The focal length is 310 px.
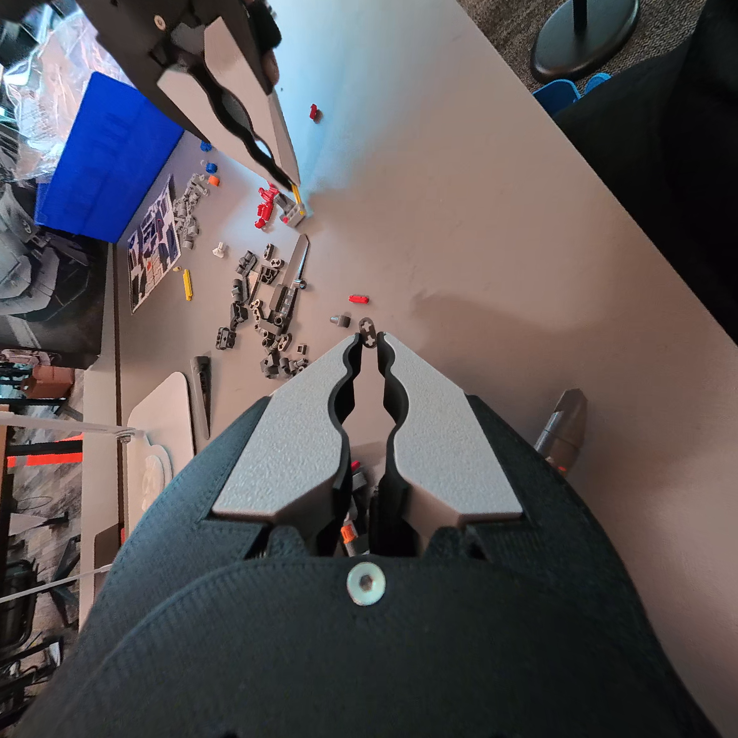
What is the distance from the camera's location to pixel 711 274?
0.697ft

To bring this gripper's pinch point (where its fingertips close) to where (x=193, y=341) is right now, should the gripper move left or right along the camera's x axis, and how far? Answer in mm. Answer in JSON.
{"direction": "left", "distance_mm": 201}

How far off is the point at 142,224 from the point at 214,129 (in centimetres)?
37.7

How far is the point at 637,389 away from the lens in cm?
12.9

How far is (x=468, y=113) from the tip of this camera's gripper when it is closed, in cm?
15.8

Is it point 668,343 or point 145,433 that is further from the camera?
point 145,433

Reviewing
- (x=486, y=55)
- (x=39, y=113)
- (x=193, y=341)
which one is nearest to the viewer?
(x=486, y=55)

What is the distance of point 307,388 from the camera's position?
3.87 inches

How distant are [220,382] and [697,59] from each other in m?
0.43

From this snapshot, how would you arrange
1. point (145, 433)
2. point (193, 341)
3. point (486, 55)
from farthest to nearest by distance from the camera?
point (145, 433), point (193, 341), point (486, 55)

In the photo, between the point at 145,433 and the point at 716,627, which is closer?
the point at 716,627

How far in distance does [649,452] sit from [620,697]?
0.12 metres

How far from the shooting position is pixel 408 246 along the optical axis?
0.668 feet

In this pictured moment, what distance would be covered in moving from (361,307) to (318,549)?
0.535 feet

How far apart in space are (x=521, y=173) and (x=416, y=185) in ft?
0.22

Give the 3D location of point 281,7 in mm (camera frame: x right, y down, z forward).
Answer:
(-94, -387, 332)

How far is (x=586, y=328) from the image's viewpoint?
14.2 centimetres

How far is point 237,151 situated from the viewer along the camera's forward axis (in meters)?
0.24

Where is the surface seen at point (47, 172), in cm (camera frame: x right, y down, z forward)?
(-48.7, -29.7, 46.9)

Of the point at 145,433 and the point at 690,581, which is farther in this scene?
the point at 145,433

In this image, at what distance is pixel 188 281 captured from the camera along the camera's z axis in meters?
0.37

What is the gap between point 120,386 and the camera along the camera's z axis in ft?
1.55

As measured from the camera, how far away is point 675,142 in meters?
0.23

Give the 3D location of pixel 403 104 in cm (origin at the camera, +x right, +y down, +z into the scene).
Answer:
(2.4, -18.8, 22.0)

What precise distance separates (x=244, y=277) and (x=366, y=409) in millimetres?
197

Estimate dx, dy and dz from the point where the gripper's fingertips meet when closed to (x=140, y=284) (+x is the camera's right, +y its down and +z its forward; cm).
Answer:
(-35.0, -11.4, 32.3)

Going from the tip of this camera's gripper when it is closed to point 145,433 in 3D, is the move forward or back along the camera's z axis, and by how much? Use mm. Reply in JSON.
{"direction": "forward", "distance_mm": 239}
